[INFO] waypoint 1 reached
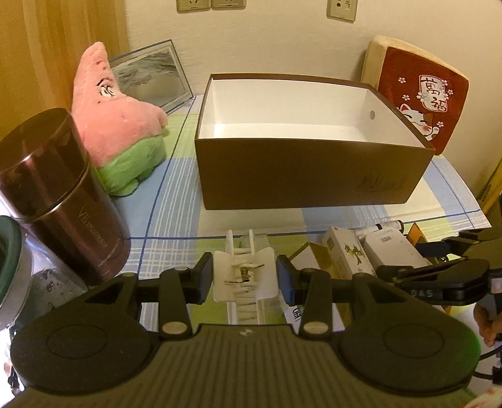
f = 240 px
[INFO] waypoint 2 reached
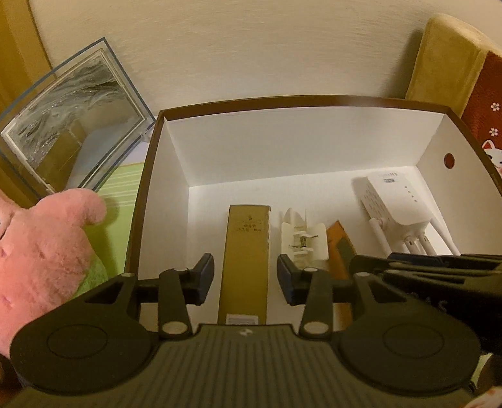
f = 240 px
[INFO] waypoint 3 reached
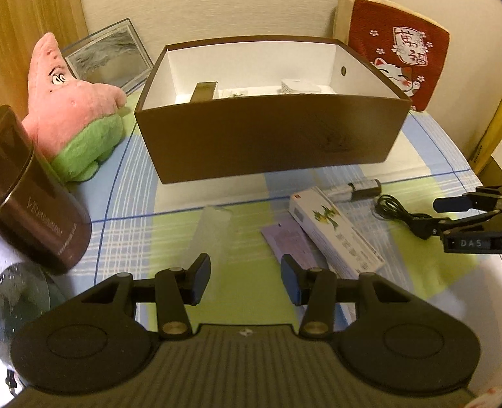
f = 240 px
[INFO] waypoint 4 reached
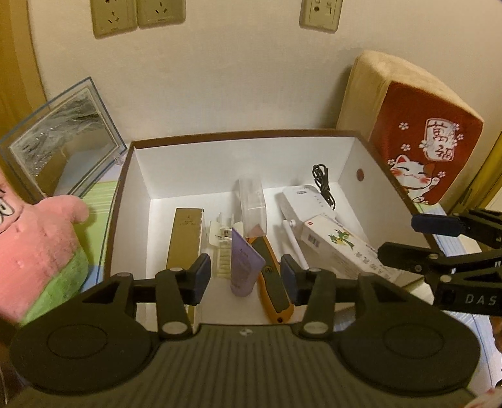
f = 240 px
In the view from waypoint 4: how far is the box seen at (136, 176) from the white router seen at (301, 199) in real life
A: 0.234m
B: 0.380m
A: 0.234m
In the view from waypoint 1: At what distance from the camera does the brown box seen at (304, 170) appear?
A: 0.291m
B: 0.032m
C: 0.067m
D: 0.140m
A: 0.291m
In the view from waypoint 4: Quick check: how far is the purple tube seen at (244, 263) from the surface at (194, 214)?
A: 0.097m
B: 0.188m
A: 0.097m
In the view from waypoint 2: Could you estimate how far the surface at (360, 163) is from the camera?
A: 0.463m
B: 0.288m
B: 0.288m
